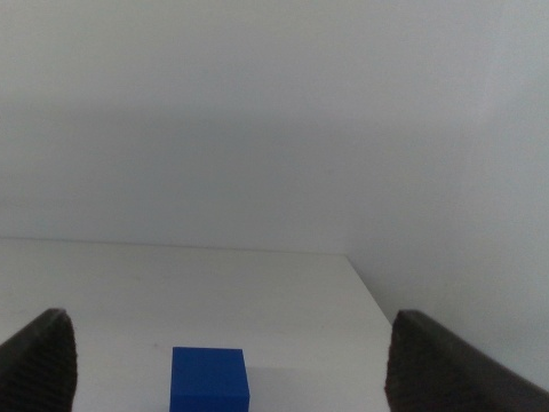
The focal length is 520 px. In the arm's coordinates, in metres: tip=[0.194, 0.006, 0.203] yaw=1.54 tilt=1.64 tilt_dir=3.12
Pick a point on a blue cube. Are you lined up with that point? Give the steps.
Blue cube: pixel (208, 379)
Where the gripper would land if lowered vertically: below the picture
Gap right in the picture: about 0.004 m
Gap up in the picture: about 0.187 m
Picture right, in the arm's axes = (cos(yaw), sin(yaw)) = (cos(1.54), sin(1.54)) = (0.031, 1.000)
Picture up, in the arm's axes = (-sin(yaw), cos(yaw)) = (-1.000, 0.031)
Move = gap right * picture right + gap up * picture up = 0.004 * (0.031, 1.000) + 0.187 * (-1.000, 0.031) = (-0.187, 0.010) m
New position = tip + move = (0.194, 0.006) + (-0.187, 0.010) = (0.007, 0.016) m
Length of the move = sqrt((-0.187)^2 + 0.010^2) = 0.187 m
Lined up (within 0.02 m)? 0.187 >= 0.02, so no
